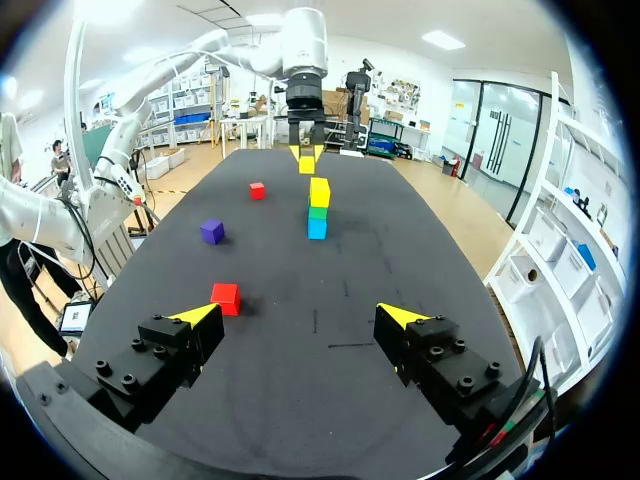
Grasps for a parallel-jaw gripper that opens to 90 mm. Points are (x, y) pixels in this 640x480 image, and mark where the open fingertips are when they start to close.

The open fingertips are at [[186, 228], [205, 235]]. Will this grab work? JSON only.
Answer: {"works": false, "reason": "finger_hits_object"}

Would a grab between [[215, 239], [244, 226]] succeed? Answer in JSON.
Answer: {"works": false, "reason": "finger_hits_object"}

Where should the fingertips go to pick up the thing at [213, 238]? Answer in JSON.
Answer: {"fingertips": [[199, 243], [229, 230]]}

